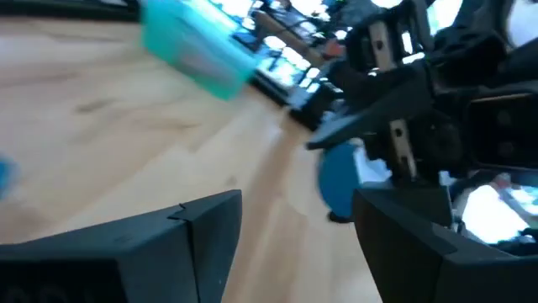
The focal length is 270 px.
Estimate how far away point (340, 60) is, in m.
0.210
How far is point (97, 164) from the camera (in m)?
0.229
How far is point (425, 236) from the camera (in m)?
0.065
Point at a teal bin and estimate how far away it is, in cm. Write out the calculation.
Location: (186, 37)
Endpoints: (178, 69), (212, 18)
Apparent span = sqrt((212 - 178)^2 + (69 - 18)^2) = 61 px
Physical span: about 10.0 cm
Depth = focal length * physical span / apparent span = 270 * 10.0 / 61 = 44.3 cm
